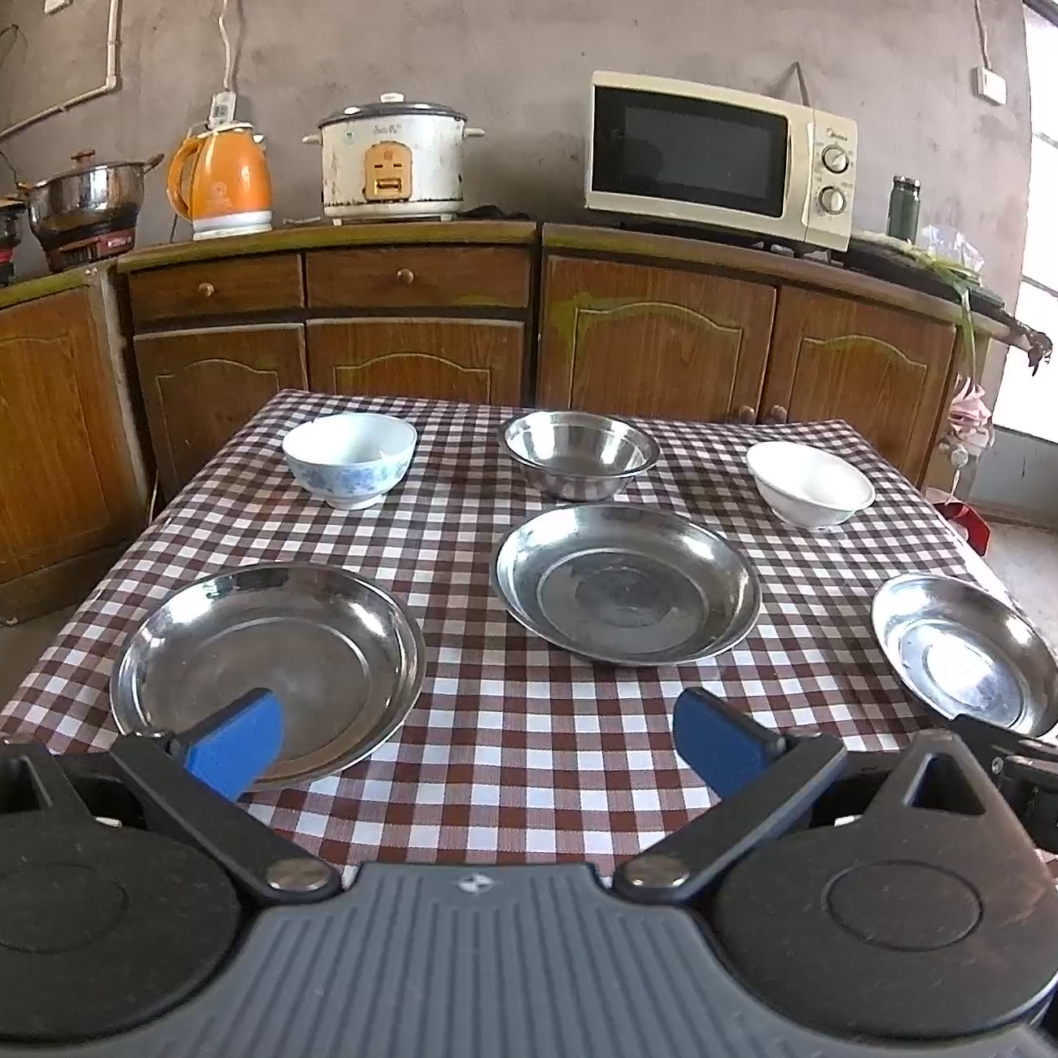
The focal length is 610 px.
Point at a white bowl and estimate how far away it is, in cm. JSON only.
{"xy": [349, 446], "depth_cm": 60.7}
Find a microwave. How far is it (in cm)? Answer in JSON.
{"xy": [688, 152], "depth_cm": 77.4}
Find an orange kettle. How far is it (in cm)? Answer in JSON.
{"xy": [227, 181], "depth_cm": 90.9}
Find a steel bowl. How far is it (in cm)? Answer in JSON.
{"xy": [557, 439], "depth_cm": 65.7}
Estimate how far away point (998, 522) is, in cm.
150.5
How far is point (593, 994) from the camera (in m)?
0.042
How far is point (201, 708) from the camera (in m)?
0.360
